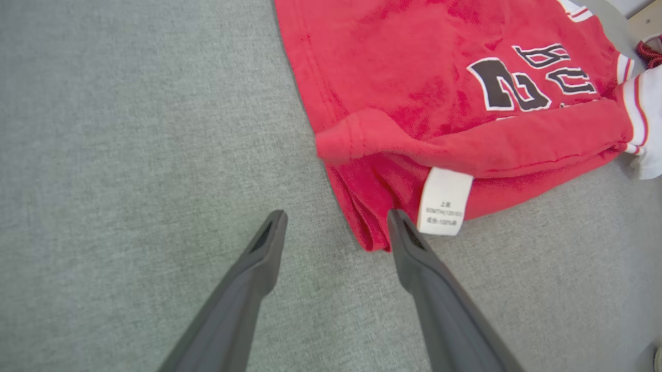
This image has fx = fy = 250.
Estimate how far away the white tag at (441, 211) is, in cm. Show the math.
Real size ~ 3.1 cm
Edges: (436, 234), (451, 170)
Size in pixels = sqrt((451 - 436)**2 + (234 - 170)**2) = 66 px
Depth = focal length * real size / size in pixels = 250 * 3.1 / 66 = 11.7 cm
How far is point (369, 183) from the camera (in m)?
0.13
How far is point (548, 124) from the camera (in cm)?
16.6
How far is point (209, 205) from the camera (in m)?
0.12
